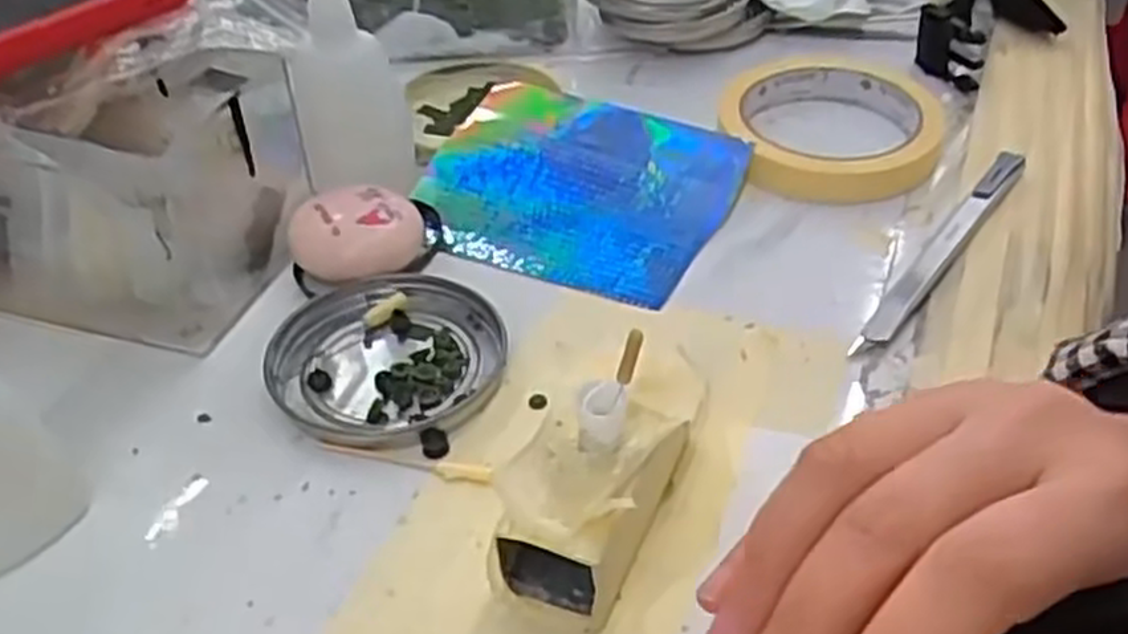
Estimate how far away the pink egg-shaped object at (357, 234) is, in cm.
37.5
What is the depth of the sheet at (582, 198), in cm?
40.9
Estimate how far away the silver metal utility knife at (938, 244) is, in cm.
38.0
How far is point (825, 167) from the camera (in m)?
0.434
